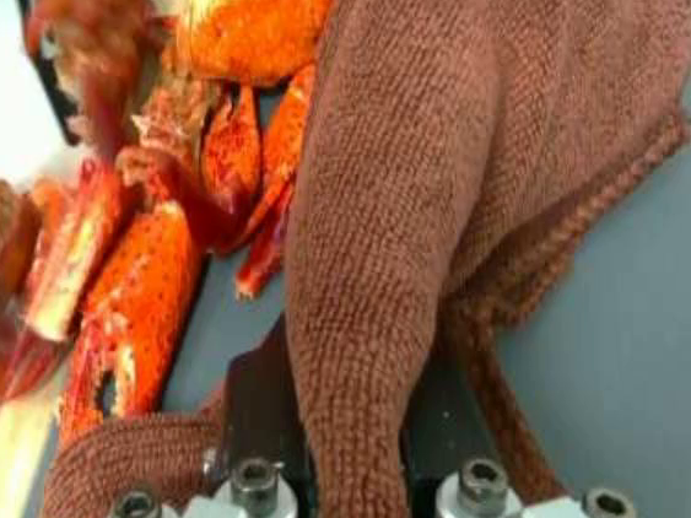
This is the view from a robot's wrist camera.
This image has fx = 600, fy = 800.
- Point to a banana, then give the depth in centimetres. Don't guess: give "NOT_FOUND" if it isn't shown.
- NOT_FOUND
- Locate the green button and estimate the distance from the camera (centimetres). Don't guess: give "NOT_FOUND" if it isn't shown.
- NOT_FOUND
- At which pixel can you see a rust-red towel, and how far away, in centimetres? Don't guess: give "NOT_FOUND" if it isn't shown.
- 476,127, 12.4 centimeters
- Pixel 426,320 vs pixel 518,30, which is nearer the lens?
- pixel 426,320
